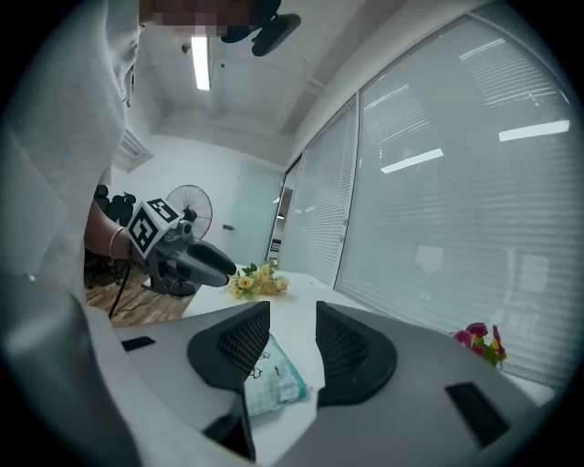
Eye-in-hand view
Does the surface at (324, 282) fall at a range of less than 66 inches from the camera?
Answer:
yes
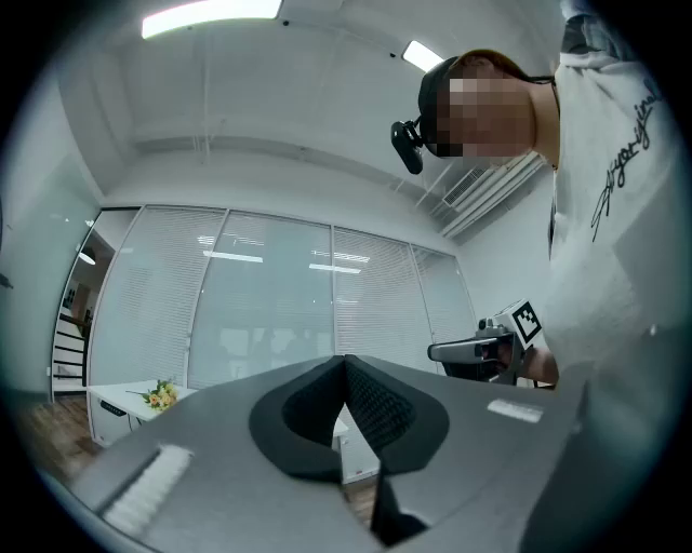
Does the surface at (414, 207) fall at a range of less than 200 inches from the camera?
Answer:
yes
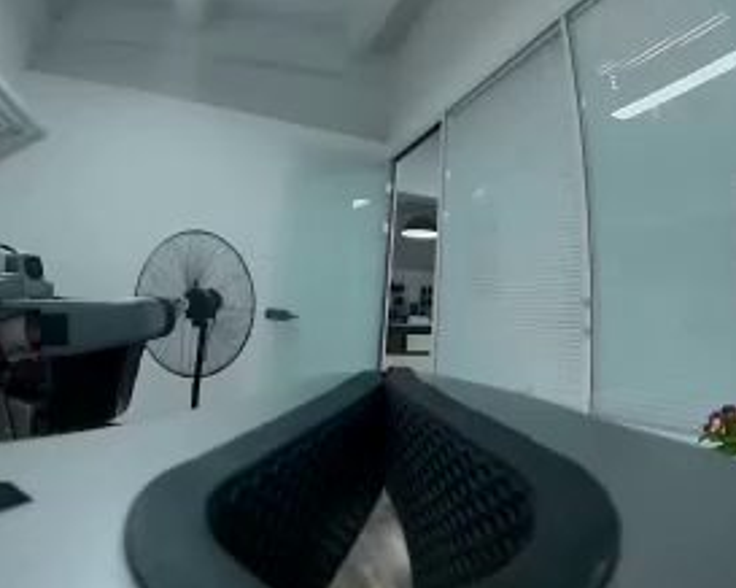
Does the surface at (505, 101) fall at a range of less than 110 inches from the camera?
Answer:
yes
